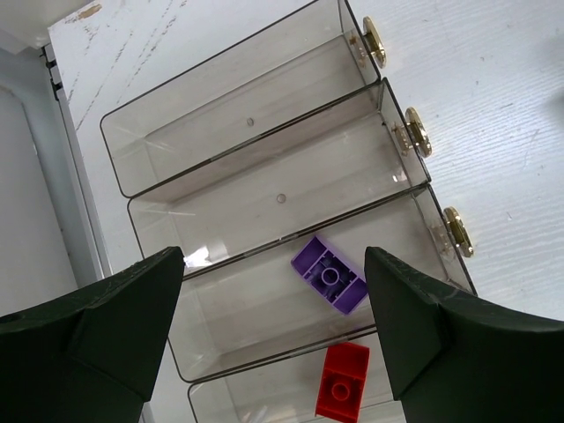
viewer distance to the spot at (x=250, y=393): 13 in.
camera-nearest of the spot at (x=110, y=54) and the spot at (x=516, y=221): The spot at (x=516, y=221).
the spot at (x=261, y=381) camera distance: 12 in.
